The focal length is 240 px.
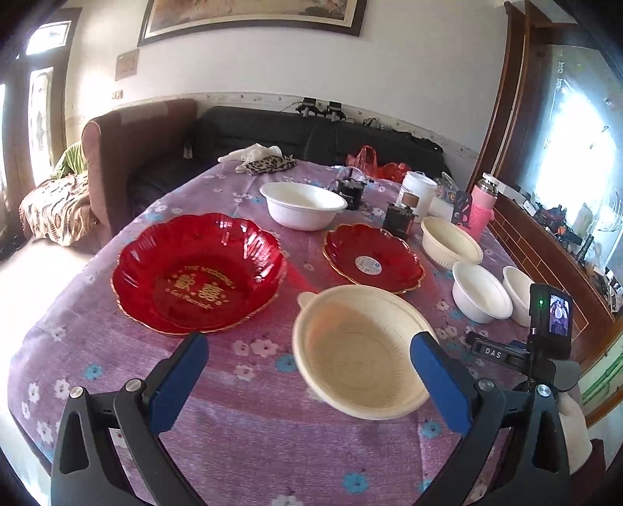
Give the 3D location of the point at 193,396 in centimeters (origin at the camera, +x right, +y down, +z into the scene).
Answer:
(-10.1, 11.6, 16.6)

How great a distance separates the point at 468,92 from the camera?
120.5cm

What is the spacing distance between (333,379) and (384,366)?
58 mm

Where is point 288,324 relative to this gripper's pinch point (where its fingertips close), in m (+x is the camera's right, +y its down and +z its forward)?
(-0.023, 0.033, 0.125)

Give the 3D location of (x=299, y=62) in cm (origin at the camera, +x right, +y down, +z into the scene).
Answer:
(-7.8, -143.2, 126.2)

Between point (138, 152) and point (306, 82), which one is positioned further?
point (306, 82)

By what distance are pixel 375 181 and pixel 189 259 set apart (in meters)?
0.606

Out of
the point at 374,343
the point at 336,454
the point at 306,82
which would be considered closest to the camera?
the point at 336,454

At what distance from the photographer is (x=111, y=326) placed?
189 mm

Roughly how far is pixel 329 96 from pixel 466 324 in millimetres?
1705

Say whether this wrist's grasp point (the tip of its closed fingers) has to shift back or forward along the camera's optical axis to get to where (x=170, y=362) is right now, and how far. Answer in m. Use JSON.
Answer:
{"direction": "back", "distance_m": 0.055}

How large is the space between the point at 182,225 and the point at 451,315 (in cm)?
41.2

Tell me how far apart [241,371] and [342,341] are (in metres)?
0.109

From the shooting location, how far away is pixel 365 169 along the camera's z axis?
1156 millimetres

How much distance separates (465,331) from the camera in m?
0.288

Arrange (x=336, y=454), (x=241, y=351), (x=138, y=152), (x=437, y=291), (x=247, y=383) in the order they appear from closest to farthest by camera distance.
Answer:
1. (x=336, y=454)
2. (x=247, y=383)
3. (x=241, y=351)
4. (x=437, y=291)
5. (x=138, y=152)

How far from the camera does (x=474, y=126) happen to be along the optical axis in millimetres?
1366

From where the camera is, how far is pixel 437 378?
0.253 feet

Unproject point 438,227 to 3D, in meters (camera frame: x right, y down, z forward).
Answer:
(0.272, -0.074, 0.453)

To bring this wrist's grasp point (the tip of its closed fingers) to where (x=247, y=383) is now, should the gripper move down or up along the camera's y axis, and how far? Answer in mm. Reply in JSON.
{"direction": "down", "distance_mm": 75}

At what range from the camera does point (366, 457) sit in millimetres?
151

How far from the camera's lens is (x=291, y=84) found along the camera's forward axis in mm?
1371

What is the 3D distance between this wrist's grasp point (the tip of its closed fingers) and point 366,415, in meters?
0.090

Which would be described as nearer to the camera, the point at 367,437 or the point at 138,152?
the point at 367,437

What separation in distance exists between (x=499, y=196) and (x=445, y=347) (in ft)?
4.594

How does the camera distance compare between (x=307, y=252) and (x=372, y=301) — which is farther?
(x=307, y=252)

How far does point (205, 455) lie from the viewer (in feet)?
0.422
